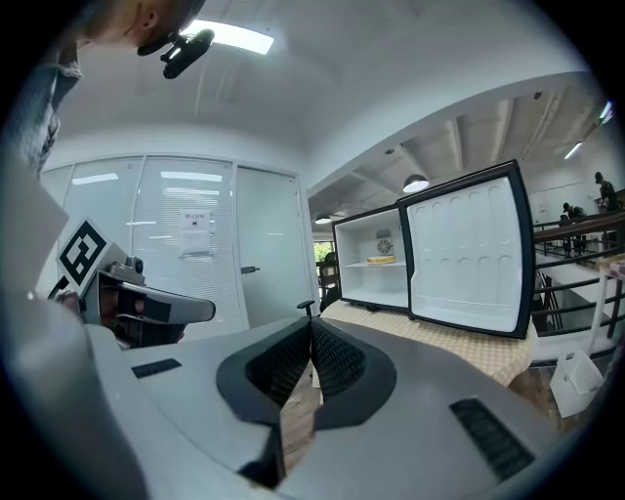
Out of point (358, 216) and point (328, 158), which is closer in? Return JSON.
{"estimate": "point (358, 216)"}

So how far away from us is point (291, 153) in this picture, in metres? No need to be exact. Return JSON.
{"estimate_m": 2.1}

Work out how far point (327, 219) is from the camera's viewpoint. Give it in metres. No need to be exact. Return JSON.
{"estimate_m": 4.5}

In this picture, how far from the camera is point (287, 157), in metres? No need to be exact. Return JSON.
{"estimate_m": 2.1}

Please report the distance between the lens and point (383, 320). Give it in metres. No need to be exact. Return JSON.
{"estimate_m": 0.6}

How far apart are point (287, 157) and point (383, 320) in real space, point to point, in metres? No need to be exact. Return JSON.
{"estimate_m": 2.4}

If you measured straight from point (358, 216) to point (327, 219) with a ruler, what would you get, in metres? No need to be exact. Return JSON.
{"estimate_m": 3.9}

